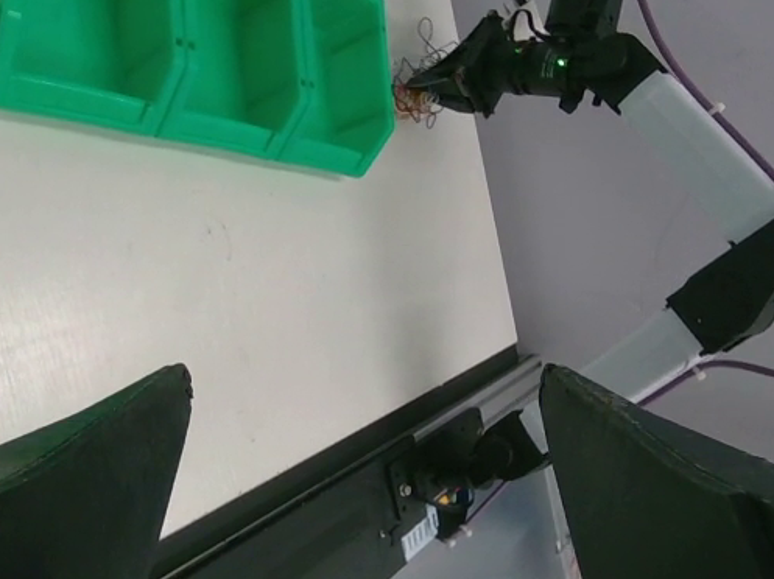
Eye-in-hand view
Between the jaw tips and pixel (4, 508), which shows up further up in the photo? the jaw tips
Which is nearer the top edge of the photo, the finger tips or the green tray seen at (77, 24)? the green tray seen at (77, 24)
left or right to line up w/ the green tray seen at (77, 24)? left
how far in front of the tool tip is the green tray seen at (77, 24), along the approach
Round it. 15 in
